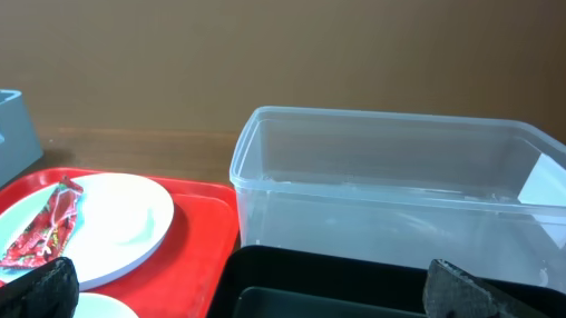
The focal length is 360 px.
Prompt: How far past the fingertips, in the pointing direction, is the black tray at 343,300?
1. 154 millimeters 2. 267 millimeters
Response: 1

Prompt: The gripper needs to line up with the black tray at 343,300; what side-to-side move does that take?
1. 79 millimeters to the left 2. 79 millimeters to the right
Response: 2

Prompt: In the wrist camera's image, what's the vertical gap between the black tray at 343,300 and the gripper's pointing direction?
1. 180 millimeters down 2. 180 millimeters up
Response: 1

